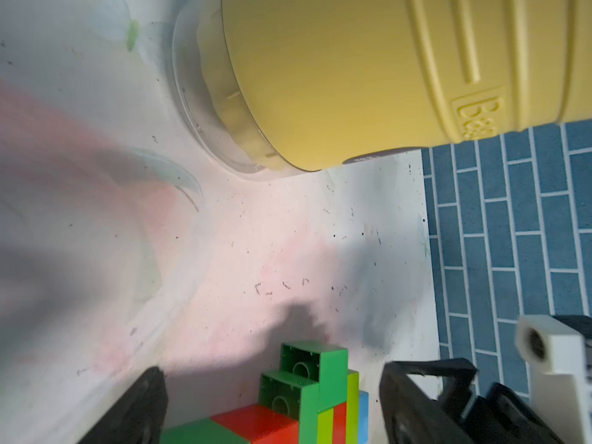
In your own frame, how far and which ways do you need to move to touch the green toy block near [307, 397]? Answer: right by 2.1 cm, then down by 8.1 cm, then forward by 4.0 cm
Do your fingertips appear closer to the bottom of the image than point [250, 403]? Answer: no
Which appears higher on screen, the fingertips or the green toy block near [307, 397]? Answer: the fingertips
